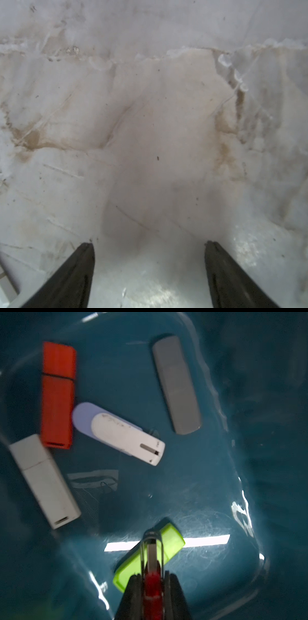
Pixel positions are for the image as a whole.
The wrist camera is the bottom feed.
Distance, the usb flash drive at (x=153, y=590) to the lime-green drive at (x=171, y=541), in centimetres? 5.4
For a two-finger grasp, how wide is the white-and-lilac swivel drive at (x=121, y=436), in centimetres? 1.8
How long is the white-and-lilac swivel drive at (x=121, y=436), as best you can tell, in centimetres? 6.1
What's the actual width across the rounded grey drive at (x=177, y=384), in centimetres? 2.0
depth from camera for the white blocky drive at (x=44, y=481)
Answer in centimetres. 11.5
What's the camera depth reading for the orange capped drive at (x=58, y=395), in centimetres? 10.7
